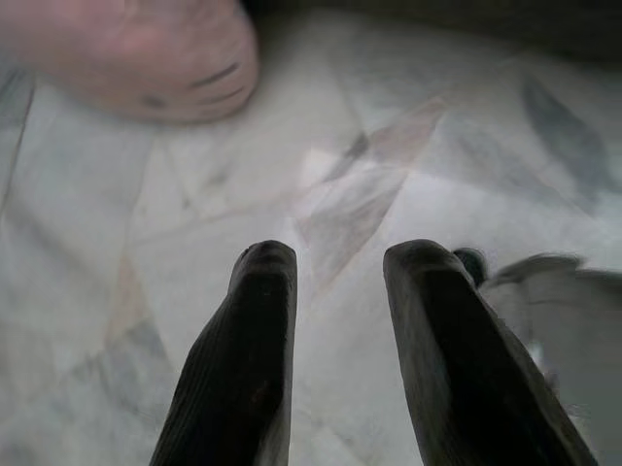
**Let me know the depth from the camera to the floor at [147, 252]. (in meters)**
0.662 meters from the camera.

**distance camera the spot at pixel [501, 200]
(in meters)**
Somewhere near 0.591 meters.

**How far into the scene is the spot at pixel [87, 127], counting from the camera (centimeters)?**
Around 73.1 centimeters.

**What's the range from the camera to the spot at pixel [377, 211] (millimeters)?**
It's roughly 611 millimeters from the lens.

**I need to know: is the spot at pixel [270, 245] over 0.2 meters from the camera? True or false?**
False

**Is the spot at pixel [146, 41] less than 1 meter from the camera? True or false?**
True

